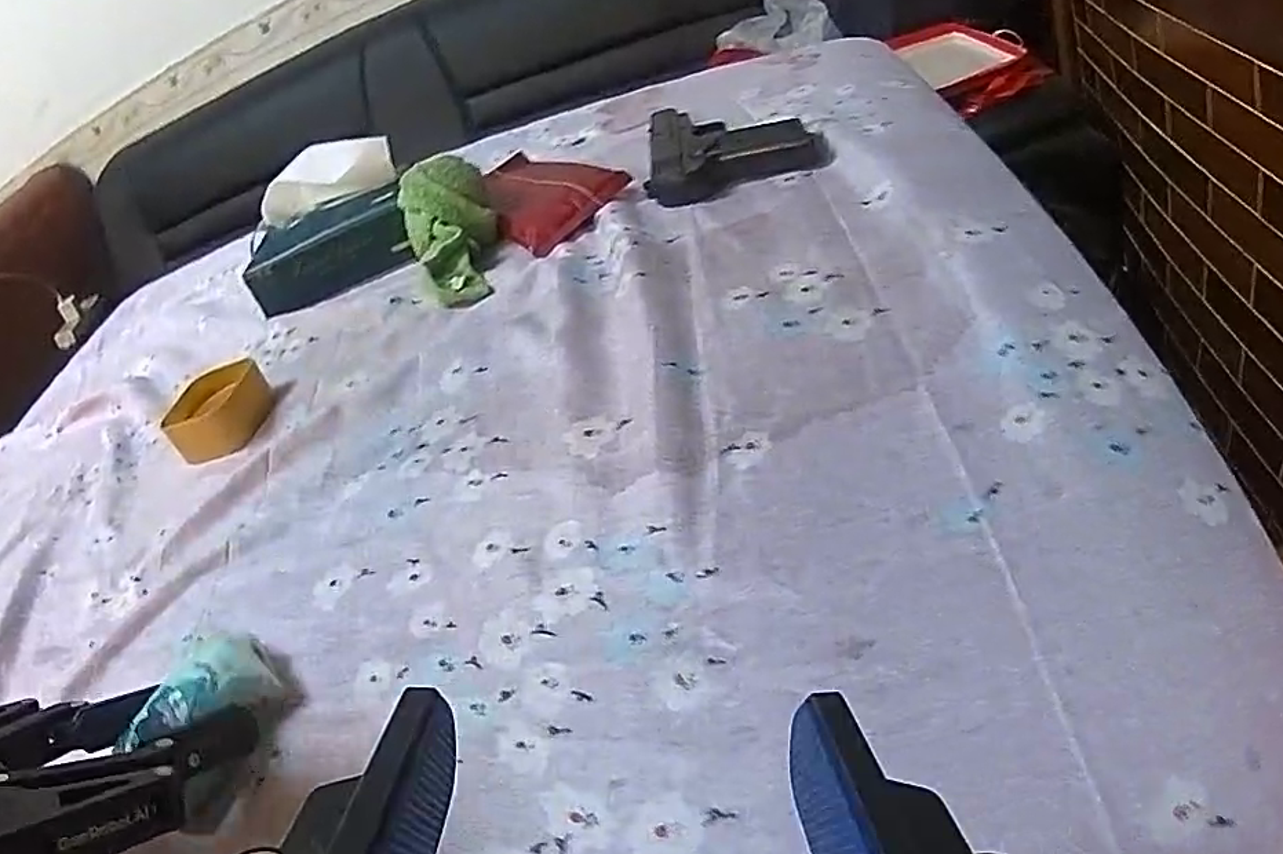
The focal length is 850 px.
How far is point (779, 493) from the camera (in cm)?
30.8
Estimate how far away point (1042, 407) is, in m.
0.286
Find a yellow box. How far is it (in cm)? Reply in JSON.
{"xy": [215, 411], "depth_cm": 47.0}
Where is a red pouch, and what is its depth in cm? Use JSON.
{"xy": [560, 197], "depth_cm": 54.4}
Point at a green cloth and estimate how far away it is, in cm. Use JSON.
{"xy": [445, 222], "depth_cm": 54.0}
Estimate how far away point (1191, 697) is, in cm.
18.9
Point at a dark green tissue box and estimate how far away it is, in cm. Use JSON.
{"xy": [325, 243], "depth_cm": 58.3}
